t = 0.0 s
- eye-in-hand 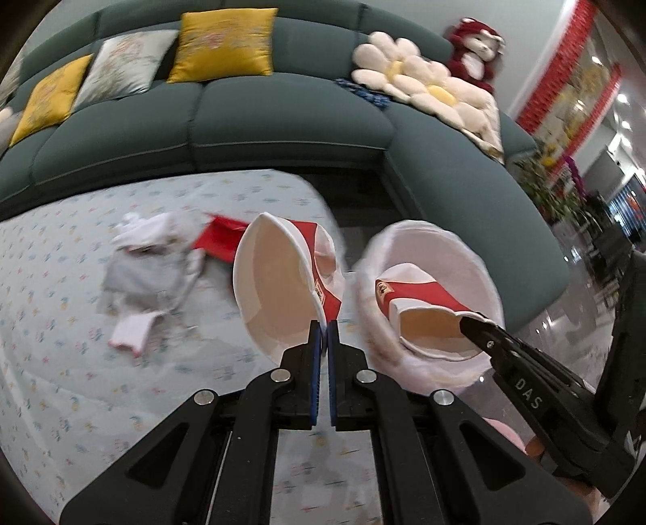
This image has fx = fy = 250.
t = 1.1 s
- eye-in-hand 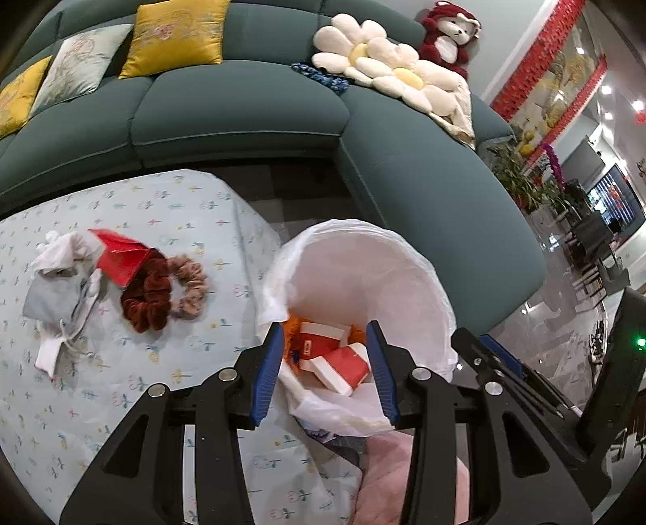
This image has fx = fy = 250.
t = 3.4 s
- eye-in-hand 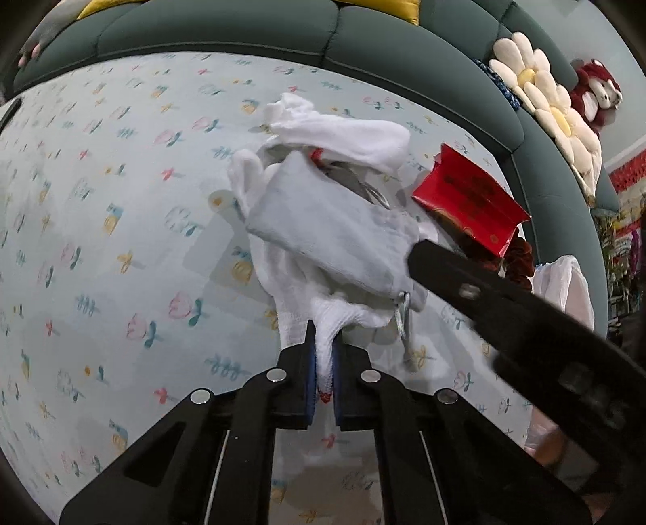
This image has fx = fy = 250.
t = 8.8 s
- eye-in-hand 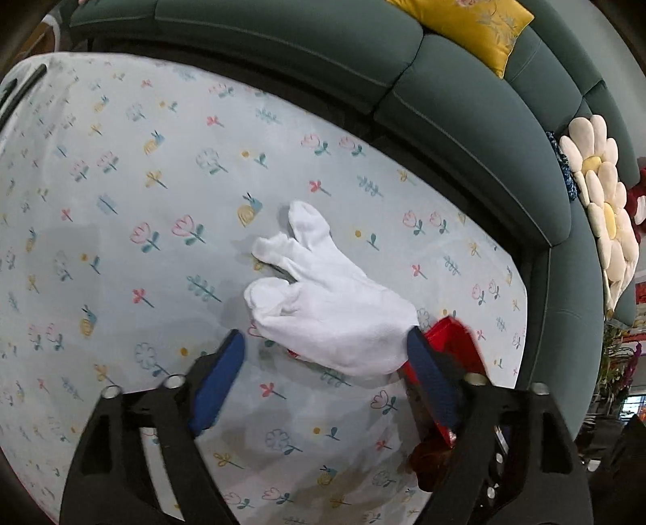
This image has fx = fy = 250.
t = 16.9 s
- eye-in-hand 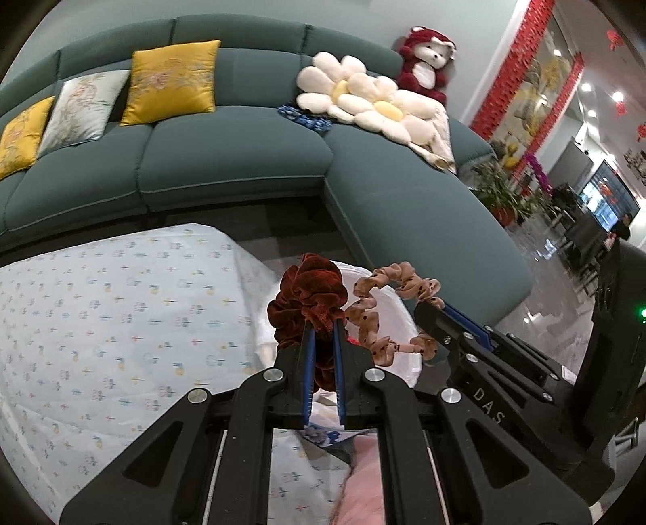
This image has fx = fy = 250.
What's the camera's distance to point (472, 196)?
Close to 97.2 centimeters.
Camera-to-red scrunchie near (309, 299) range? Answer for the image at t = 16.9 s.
About 13.2 centimeters from the camera.
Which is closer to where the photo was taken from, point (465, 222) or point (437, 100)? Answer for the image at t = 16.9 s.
Point (465, 222) is nearer.
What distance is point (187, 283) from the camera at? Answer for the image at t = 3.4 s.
Looks like 12.2 centimeters.
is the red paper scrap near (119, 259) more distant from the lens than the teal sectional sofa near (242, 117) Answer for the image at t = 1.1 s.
nope
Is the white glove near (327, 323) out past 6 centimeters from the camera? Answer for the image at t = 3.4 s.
yep
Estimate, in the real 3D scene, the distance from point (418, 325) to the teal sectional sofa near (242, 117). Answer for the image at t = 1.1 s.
68.7 centimeters or so.
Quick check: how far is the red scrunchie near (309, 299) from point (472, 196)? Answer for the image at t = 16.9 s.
My estimate is 113.7 centimeters.
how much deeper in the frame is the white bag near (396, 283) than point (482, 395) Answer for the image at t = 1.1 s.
It's 31.5 centimeters farther away.
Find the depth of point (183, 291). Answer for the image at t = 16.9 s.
Looks like 34.8 centimeters.
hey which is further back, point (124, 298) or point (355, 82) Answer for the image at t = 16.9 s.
Point (355, 82) is further.
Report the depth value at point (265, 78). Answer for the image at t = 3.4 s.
Approximately 18.7 centimeters.
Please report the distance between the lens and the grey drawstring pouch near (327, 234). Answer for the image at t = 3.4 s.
Its depth is about 10.9 centimeters.
